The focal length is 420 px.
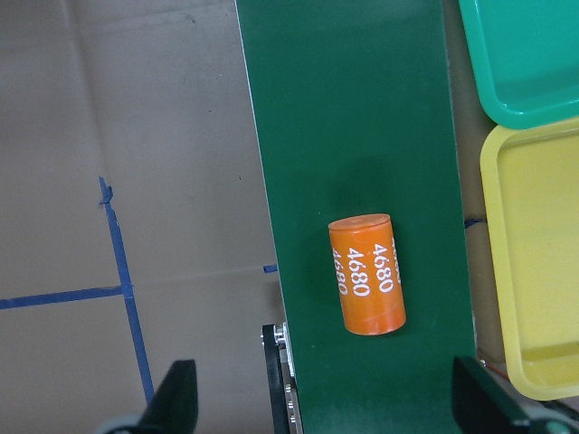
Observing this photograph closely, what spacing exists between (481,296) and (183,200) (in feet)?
0.99

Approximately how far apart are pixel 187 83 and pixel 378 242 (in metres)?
0.23

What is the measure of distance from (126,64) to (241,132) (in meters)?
0.12

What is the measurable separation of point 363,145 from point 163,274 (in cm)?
23.2

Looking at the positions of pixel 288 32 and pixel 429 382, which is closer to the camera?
pixel 288 32

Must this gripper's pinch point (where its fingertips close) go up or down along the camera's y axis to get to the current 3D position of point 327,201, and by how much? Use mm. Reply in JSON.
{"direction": "up", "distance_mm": 70}

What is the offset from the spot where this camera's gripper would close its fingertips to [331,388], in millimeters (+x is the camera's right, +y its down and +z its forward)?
(19, 83, 184)

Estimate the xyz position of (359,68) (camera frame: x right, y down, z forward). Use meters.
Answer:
(0.048, -0.108, 0.308)

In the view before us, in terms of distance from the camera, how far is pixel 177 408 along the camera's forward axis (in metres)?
0.12

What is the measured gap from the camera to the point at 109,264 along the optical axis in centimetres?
41.1

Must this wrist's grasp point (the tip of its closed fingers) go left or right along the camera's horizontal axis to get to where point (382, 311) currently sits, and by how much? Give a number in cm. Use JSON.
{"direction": "right", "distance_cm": 5.1}

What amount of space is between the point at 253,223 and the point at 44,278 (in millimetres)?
218

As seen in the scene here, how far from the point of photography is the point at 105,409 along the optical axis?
1.424 ft

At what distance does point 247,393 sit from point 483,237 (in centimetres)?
28.0

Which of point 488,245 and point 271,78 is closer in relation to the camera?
point 271,78

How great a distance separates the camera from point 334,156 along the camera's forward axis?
1.042 feet

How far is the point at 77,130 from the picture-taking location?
394 millimetres

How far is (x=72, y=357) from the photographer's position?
42.7cm

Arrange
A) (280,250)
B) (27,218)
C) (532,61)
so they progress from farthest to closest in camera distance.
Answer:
1. (27,218)
2. (532,61)
3. (280,250)

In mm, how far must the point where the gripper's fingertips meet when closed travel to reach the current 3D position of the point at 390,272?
147

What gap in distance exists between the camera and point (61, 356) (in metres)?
0.43

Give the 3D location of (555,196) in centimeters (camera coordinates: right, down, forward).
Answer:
(24.2, -1.6, 38.6)

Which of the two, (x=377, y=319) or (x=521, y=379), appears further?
(x=521, y=379)

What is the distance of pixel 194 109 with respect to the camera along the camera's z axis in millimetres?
387

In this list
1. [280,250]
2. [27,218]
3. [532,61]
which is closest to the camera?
[280,250]

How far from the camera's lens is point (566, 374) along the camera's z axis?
0.39m

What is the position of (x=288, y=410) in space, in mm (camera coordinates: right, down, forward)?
(-6, 167, 356)
